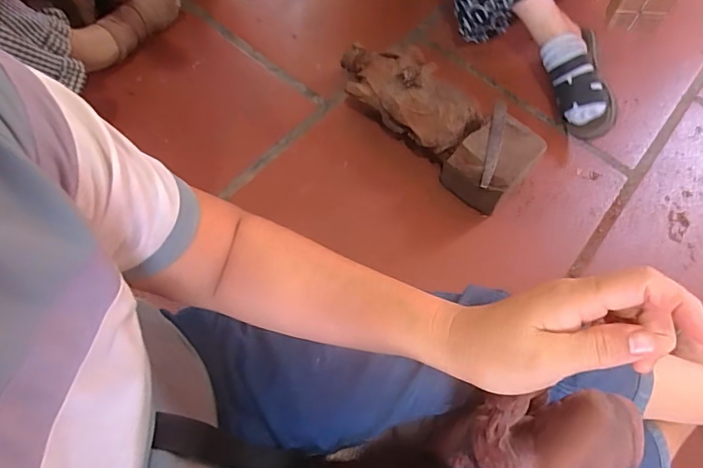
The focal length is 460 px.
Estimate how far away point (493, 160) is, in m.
0.71
